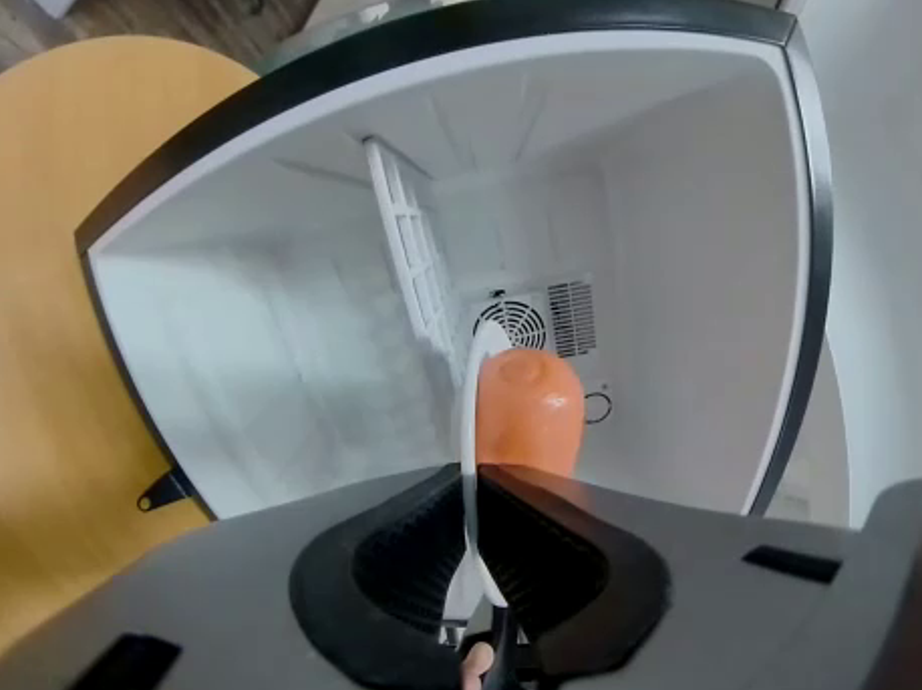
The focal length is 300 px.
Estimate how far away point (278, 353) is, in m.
0.303
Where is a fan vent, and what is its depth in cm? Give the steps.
Location: (522, 322)
Edges: (483, 311), (546, 333)
Size in pixels = √((546 - 483)² + (333 - 311)²) = 67 px
Physical size ≈ 7.3 cm
Depth = focal length × physical size / size in pixels = 300 × 7.3 / 67 = 32.7 cm
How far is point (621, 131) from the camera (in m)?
0.189
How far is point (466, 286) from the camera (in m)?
0.320
